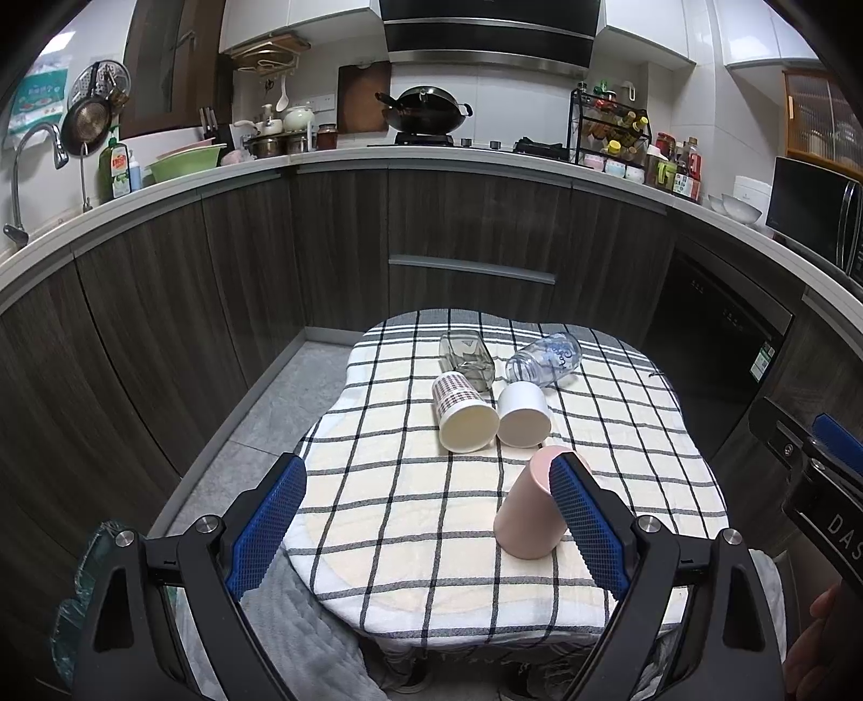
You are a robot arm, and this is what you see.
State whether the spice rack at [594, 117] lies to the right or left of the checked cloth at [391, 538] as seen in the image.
right
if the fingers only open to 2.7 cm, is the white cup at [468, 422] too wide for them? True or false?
true
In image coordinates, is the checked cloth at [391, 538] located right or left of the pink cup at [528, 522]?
left
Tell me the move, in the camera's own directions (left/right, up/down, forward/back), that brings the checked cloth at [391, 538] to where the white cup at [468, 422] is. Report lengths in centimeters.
right 8.4, up 10.9 and forward 7.5
